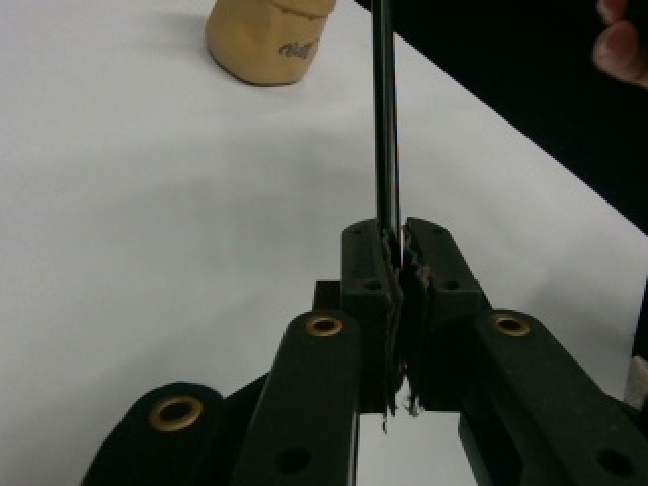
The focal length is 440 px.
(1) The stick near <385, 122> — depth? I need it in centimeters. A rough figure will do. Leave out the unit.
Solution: 12
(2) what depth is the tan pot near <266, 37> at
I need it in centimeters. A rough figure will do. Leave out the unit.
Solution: 30
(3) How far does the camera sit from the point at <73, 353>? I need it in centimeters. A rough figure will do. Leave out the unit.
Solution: 16
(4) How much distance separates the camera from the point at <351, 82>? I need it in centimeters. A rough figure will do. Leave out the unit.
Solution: 41
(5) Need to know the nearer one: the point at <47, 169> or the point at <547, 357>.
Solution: point at <547, 357>
